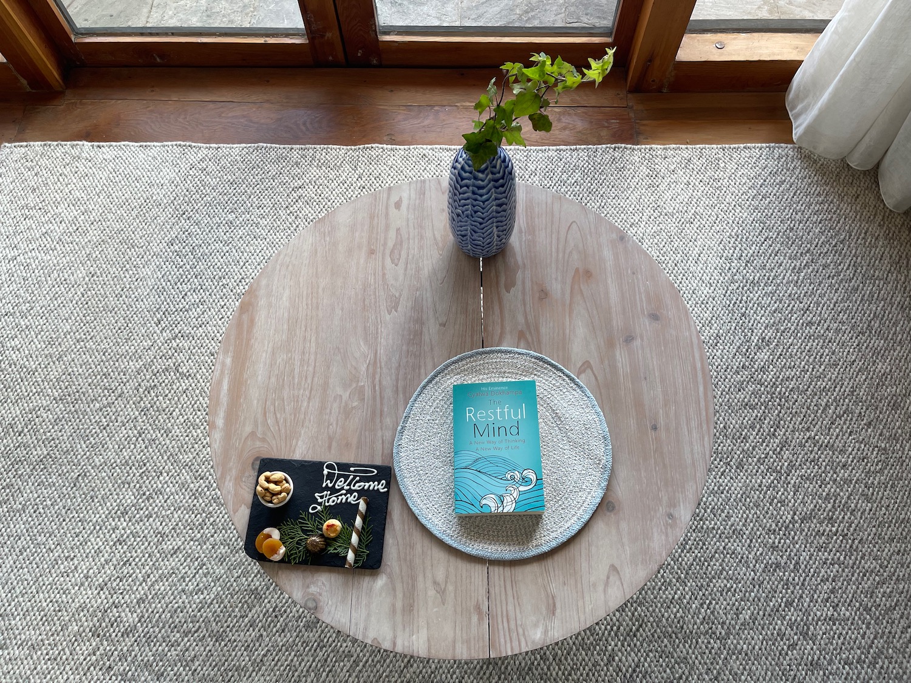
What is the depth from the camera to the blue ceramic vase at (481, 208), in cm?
109.6
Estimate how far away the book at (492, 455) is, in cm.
103.8
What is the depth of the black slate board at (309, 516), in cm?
102.0
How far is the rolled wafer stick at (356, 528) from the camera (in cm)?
97.7
